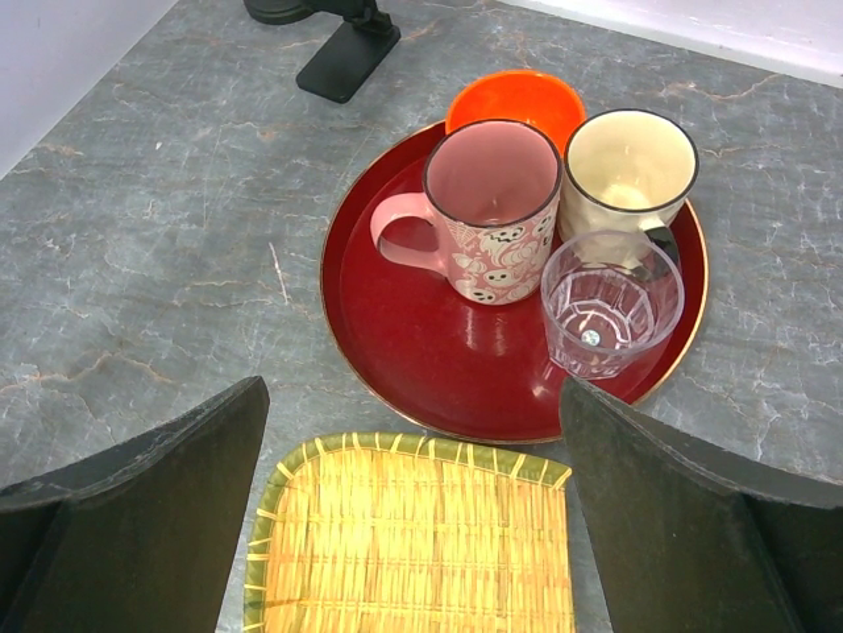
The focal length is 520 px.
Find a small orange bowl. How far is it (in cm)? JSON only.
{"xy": [534, 98], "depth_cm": 43.8}
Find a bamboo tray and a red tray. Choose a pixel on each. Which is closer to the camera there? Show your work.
Bamboo tray: pixel (399, 533), depth ≈ 35.4 cm
Red tray: pixel (464, 368), depth ≈ 40.0 cm
Depths: 35.4 < 40.0
Closer to the camera: bamboo tray
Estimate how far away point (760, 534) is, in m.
0.063
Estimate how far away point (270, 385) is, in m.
0.423
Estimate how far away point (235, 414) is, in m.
0.125
